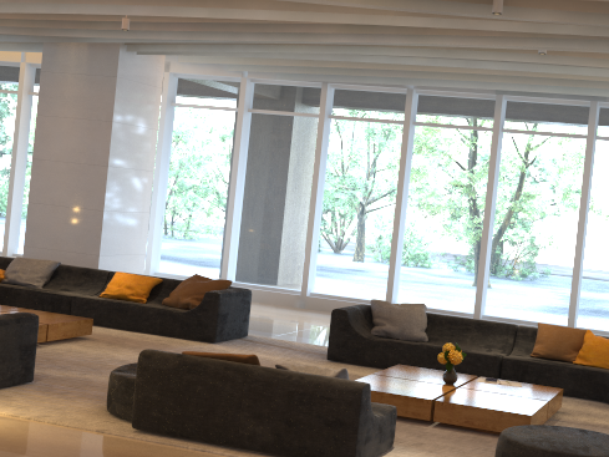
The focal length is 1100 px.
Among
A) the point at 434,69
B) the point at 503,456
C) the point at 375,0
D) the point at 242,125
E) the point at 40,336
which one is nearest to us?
the point at 503,456

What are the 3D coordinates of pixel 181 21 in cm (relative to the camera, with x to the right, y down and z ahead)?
(-146, -247, 1333)

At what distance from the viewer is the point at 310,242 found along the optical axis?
17092mm

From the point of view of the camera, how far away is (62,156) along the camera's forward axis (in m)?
15.9

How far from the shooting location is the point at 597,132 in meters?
15.6

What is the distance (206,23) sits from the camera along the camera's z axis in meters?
13.3

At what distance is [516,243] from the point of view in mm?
16090

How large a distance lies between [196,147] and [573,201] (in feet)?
20.3

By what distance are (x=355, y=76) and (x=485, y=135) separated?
6.97 feet

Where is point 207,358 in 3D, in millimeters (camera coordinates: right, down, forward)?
(-665, 893, 7709)

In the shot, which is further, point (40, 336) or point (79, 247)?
point (79, 247)

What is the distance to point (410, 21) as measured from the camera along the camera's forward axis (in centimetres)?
1067

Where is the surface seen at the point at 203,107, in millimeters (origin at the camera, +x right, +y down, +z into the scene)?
(-1614, -1949, 17964)

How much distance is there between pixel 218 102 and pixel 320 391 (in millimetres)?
11239

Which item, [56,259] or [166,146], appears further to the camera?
[166,146]

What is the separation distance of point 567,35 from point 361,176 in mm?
6531

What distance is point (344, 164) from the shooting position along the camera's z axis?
17.1m

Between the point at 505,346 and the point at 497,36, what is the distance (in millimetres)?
3283

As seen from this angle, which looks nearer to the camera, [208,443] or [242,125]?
[208,443]

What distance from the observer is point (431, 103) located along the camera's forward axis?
54.4ft

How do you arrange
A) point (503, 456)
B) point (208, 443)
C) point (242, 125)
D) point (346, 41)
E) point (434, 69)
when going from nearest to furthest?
point (503, 456) < point (208, 443) < point (346, 41) < point (434, 69) < point (242, 125)

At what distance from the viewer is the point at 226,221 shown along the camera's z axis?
58.7ft

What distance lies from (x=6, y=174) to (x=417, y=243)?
24.5 feet
